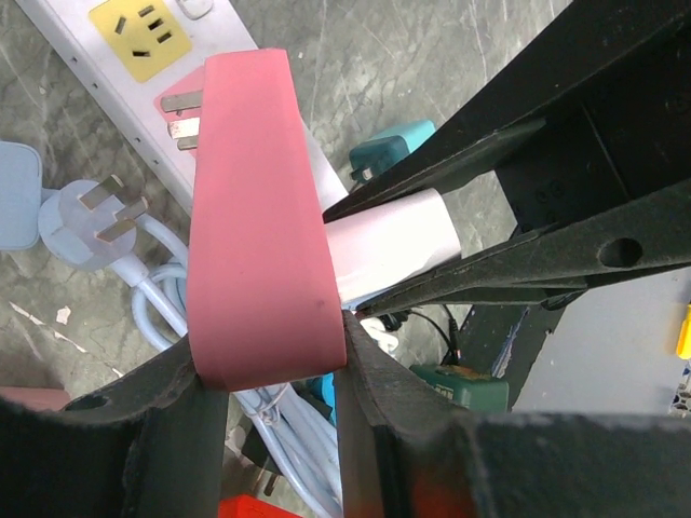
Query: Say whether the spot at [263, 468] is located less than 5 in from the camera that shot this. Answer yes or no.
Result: no
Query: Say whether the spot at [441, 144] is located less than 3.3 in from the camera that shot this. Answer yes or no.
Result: no
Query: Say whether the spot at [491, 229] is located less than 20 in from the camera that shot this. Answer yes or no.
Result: yes
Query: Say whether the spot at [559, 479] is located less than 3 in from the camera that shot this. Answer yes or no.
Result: yes
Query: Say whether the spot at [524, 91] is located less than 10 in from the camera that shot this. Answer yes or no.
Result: yes
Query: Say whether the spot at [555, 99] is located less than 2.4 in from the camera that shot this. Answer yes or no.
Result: no
